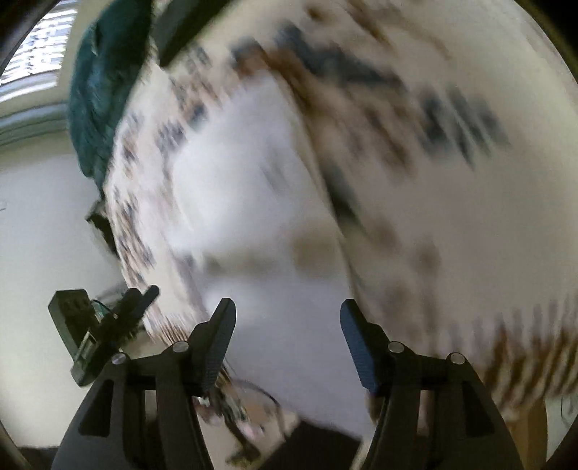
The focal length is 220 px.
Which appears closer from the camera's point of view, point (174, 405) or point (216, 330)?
point (174, 405)

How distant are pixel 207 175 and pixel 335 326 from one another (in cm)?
21.7

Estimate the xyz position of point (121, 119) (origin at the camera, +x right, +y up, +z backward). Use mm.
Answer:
(-612, 471, -543)

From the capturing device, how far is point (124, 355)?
0.06 metres

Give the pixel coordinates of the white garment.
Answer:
(253,203)

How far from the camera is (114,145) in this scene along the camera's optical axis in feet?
2.11

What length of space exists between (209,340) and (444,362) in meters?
0.09

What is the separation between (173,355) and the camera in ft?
0.22

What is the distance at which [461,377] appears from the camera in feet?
0.16

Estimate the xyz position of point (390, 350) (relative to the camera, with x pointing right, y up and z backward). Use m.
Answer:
(0.038, -0.038, -0.071)

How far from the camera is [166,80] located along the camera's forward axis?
0.995 feet

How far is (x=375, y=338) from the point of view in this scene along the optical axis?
8.1 cm

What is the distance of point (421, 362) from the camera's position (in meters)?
0.06

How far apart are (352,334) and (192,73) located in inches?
15.64

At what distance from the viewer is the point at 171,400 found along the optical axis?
0.154ft

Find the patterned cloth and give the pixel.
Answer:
(452, 181)

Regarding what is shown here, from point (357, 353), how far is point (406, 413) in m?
0.04

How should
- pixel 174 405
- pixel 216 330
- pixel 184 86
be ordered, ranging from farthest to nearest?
pixel 184 86 → pixel 216 330 → pixel 174 405

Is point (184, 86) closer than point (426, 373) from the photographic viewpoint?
No
